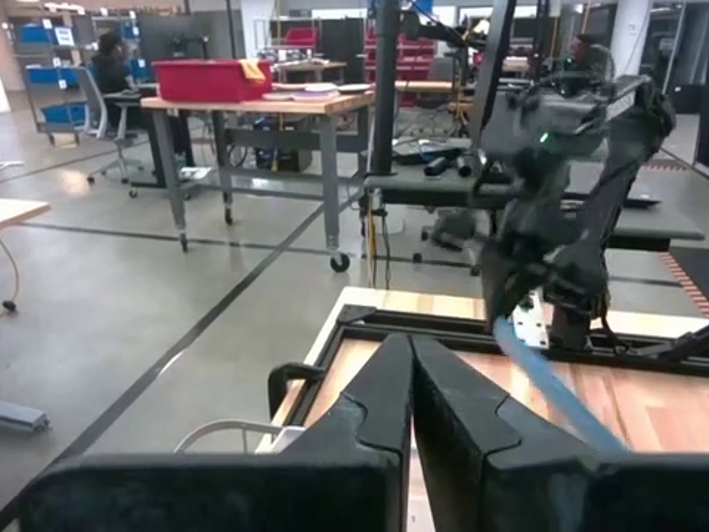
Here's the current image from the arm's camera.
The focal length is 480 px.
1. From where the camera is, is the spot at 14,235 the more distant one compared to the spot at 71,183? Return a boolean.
false
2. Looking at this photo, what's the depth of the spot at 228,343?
about 2.25 meters
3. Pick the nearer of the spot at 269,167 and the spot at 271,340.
the spot at 271,340
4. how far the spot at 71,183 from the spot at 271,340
about 3.42 meters
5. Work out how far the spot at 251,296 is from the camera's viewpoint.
about 2.65 meters
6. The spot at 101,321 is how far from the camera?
about 2.44 meters
